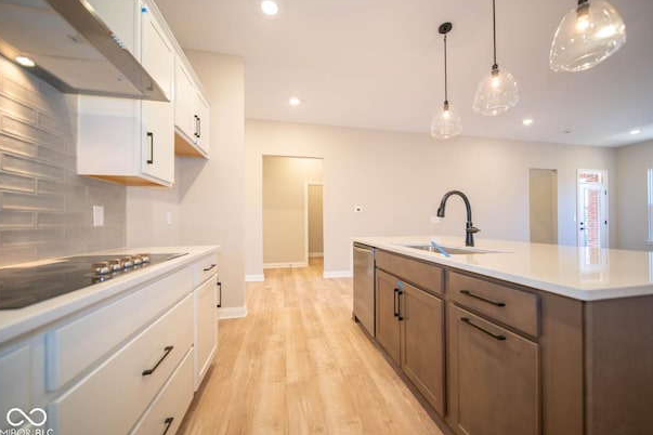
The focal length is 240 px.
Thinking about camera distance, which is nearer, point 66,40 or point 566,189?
point 66,40

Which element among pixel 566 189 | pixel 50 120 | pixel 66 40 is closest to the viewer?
pixel 66 40

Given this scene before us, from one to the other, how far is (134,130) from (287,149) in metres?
3.11

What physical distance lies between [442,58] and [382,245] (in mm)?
2263

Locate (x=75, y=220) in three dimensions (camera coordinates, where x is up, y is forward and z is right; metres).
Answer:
(-0.01, 1.31, -1.33)

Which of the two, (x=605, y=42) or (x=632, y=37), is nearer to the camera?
(x=605, y=42)

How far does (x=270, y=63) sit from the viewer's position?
2723 millimetres

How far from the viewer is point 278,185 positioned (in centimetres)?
553

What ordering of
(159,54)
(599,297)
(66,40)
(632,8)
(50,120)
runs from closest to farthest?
(599,297), (66,40), (50,120), (159,54), (632,8)

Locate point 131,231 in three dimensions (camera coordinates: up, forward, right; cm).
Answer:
(-10, 176, -139)

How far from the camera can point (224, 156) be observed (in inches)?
101

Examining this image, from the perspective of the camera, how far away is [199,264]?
145 centimetres

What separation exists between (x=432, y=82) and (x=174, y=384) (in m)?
3.82

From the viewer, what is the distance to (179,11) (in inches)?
80.1

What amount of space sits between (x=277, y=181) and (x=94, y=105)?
13.8 feet

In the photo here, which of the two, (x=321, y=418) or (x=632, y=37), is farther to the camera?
(x=632, y=37)

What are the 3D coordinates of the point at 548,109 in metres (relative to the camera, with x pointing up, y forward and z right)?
(1.76, 3.84, 3.64)

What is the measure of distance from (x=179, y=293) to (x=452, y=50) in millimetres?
3196

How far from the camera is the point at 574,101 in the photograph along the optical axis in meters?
3.54

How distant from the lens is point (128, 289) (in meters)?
0.80

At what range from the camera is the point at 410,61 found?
8.71 ft

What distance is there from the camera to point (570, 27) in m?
1.23

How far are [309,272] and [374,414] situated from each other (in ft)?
12.2
